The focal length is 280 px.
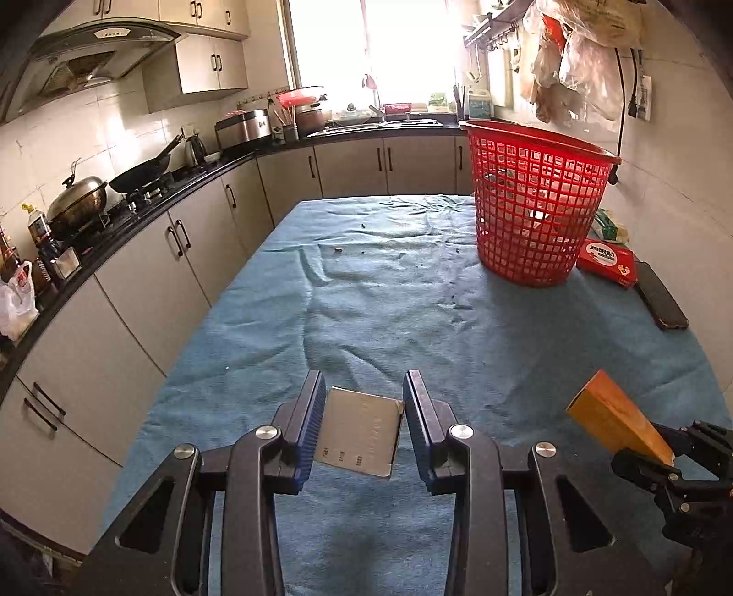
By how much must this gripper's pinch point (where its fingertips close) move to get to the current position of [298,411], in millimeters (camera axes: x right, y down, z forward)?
(-23, 2, -39)

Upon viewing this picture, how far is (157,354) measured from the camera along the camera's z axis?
2.561 ft

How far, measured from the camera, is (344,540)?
13.4 centimetres

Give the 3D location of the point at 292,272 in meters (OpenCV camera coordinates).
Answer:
(-0.100, -0.047, 0.379)

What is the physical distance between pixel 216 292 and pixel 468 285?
1138mm

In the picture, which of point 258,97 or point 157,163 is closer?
point 157,163

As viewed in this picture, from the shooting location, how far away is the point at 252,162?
4.351ft

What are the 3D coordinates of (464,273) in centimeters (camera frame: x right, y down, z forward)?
(12.6, -4.2, 34.1)

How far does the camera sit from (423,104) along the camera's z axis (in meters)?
1.525

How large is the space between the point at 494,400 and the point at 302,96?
1860 mm

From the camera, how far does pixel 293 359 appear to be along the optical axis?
10.25 inches

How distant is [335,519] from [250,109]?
89.69 inches

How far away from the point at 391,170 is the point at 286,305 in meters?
1.250

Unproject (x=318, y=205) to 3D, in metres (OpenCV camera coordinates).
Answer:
(-0.102, -0.218, 0.579)

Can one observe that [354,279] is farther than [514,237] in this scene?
Yes

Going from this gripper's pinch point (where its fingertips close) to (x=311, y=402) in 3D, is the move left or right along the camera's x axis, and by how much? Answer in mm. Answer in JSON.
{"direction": "left", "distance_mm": 19}

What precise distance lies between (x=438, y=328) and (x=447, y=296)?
0.173ft

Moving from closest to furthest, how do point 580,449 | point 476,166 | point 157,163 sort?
point 580,449 < point 476,166 < point 157,163

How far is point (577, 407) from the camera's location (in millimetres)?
136

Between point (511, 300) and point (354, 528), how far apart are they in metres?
0.276

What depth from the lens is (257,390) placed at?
23.5 centimetres

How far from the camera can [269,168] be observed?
1392 millimetres

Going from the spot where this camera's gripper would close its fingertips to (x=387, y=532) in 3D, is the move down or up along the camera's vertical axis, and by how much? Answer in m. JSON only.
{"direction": "down", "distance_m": 0.111}

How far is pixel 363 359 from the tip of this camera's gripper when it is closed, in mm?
124

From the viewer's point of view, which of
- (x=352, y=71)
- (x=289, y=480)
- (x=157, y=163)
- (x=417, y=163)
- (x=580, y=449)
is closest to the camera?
(x=289, y=480)

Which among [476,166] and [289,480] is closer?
[289,480]

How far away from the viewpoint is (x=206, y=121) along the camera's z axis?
1.458m
